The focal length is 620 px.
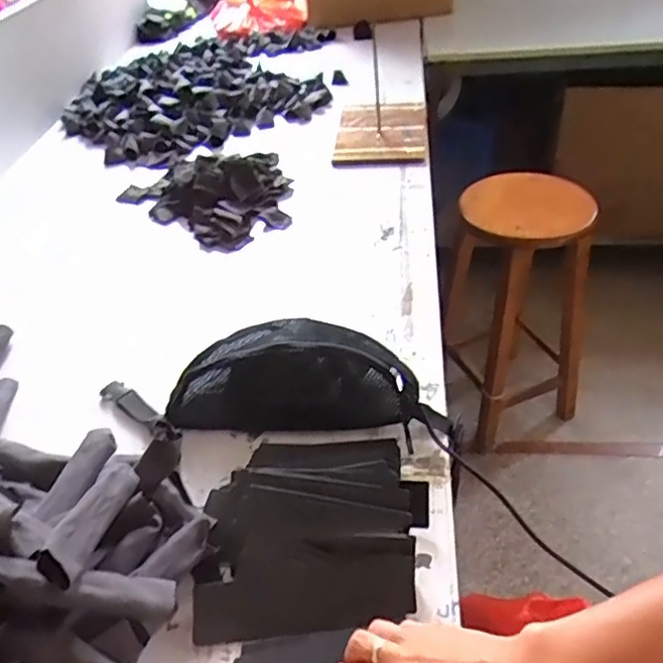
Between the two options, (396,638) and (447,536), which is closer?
(396,638)

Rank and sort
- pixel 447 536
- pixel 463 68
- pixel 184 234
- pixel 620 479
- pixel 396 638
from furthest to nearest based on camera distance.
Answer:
pixel 463 68 → pixel 620 479 → pixel 184 234 → pixel 447 536 → pixel 396 638

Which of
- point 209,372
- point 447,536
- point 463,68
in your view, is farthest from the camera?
point 463,68

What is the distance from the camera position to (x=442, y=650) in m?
0.433

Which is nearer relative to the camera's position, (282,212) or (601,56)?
(282,212)

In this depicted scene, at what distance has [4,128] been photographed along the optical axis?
1560mm

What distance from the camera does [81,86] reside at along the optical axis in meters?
1.566

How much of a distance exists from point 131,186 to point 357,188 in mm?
426

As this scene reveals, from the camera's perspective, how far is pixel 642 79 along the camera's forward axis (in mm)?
1647

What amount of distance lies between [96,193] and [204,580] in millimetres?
898

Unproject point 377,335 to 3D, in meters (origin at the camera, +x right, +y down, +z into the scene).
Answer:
(0.062, 0.005, 0.837)

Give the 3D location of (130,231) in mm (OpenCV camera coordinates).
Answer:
(-362, -180, 1108)

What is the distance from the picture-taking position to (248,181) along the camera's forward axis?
3.519 ft

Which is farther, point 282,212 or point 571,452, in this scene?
point 571,452

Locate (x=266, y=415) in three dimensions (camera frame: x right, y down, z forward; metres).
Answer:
(-0.074, 0.096, 0.703)

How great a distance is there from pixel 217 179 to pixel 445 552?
2.435ft

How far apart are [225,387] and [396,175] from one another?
2.027 feet

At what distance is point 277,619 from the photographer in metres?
0.539

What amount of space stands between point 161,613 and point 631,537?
1265mm

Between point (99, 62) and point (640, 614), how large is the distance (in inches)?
69.29

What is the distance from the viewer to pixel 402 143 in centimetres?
122.9

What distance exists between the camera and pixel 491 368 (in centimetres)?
150.4

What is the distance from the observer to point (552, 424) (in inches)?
64.94
